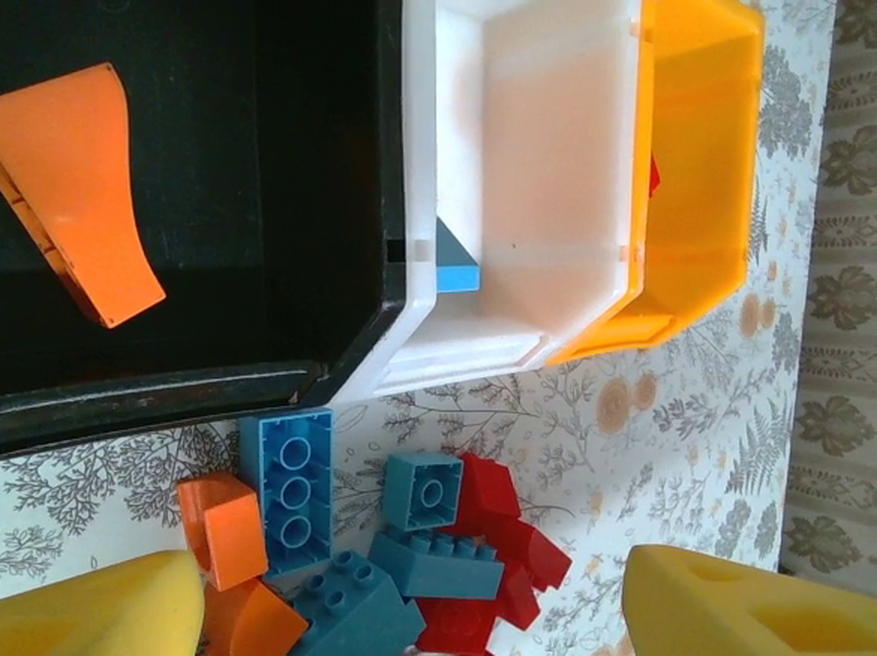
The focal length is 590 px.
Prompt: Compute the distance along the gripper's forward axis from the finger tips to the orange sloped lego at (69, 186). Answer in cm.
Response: Approx. 9.1 centimeters.

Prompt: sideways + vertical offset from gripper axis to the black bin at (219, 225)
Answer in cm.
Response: Left by 7.0 centimeters, up by 2.3 centimeters.

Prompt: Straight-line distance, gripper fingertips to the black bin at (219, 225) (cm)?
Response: Approx. 16.3 centimeters.

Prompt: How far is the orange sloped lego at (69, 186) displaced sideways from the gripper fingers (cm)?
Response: Left by 9.2 centimeters.

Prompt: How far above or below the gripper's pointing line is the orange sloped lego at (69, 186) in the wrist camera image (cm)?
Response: Up by 4.6 centimeters.

